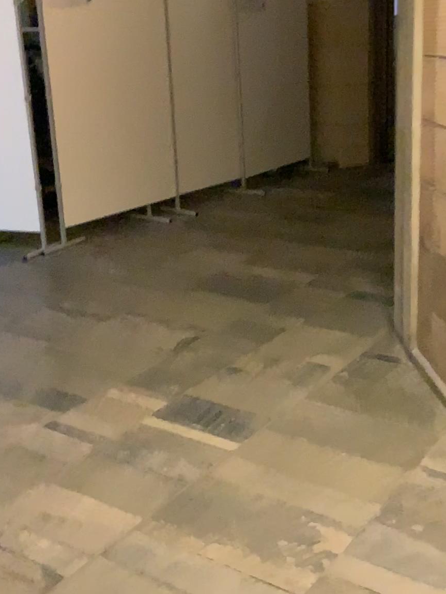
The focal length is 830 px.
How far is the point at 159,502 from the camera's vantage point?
2.66 metres

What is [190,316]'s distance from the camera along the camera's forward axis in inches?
166

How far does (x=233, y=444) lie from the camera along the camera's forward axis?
299cm

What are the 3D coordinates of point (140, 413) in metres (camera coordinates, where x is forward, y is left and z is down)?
(3.25, 0.32, 0.45)

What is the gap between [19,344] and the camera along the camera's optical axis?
3970 mm

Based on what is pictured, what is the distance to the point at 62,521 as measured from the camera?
2.58 m

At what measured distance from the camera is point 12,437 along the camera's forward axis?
3.11m

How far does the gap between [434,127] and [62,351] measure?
6.37 feet

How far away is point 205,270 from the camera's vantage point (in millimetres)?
4917

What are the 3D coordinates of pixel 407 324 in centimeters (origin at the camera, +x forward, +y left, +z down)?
(368, -83, 12)

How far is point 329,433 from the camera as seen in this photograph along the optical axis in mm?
3035

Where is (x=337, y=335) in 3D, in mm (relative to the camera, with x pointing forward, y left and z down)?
(3887, -540, 184)

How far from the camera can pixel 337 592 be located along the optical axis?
2.22 m
